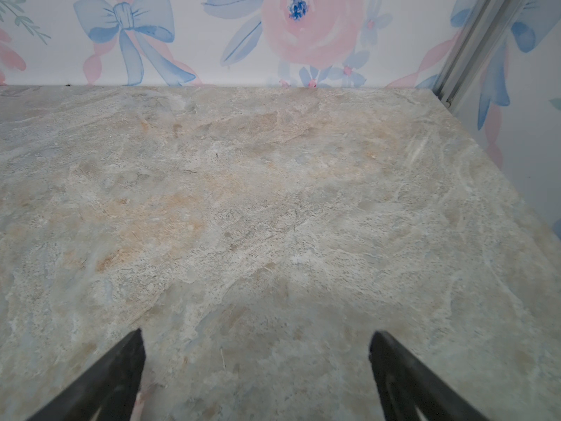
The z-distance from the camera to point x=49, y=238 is 18.7 cm.
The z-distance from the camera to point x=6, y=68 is 36.1 cm.
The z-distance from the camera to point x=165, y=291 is 16.7 cm.
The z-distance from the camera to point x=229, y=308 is 16.2 cm.
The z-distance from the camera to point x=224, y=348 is 14.7 cm.
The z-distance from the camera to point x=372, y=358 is 9.8 cm.
